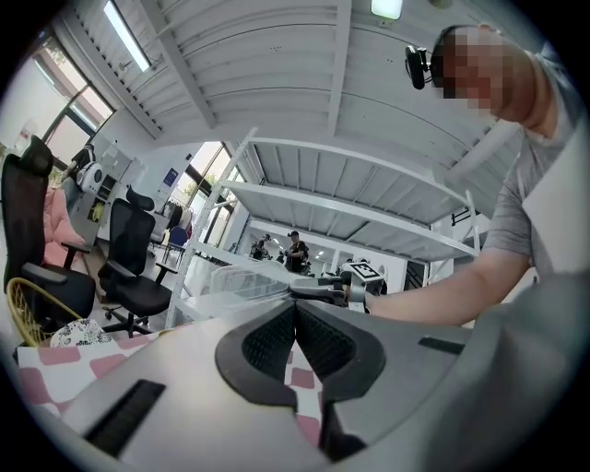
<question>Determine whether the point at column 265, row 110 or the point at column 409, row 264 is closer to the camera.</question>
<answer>The point at column 265, row 110</answer>
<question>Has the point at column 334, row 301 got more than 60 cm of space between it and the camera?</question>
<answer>No</answer>
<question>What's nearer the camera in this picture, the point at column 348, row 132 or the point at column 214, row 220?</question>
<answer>The point at column 348, row 132</answer>
